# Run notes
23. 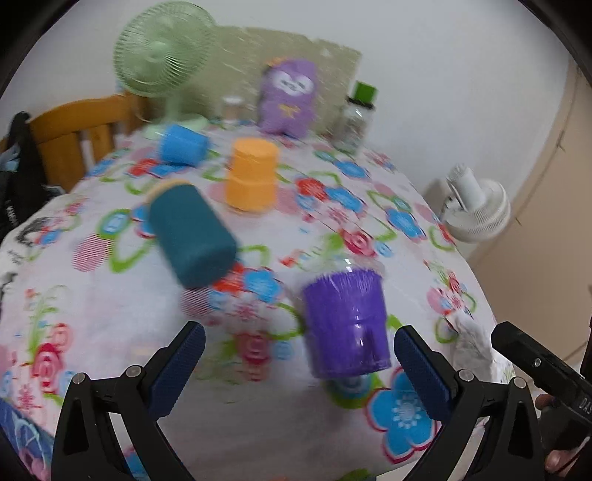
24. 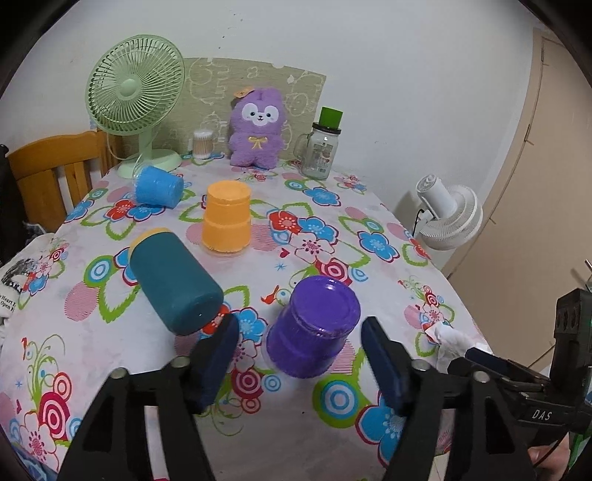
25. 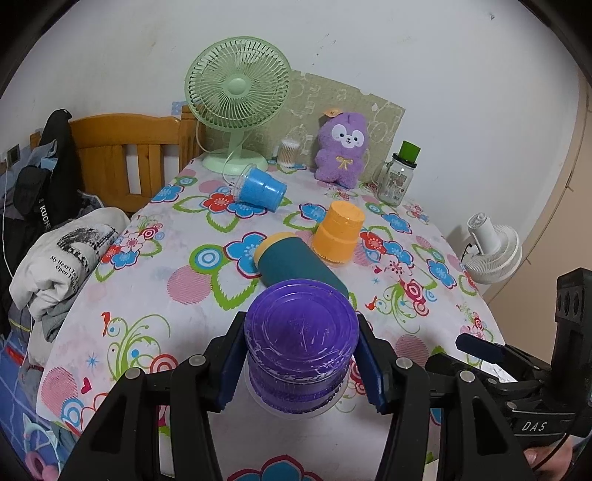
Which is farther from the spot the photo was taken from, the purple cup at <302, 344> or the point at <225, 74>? The point at <225, 74>
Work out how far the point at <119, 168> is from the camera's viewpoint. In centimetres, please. Around 57.2 cm
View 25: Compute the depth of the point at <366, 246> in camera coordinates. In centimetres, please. Around 40.1 cm
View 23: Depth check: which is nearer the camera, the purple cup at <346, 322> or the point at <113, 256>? The purple cup at <346, 322>
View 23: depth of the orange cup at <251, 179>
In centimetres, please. Around 24.2 cm
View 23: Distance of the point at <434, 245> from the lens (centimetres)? Around 33.6 cm
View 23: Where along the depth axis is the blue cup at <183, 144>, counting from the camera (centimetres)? Around 29.3 cm
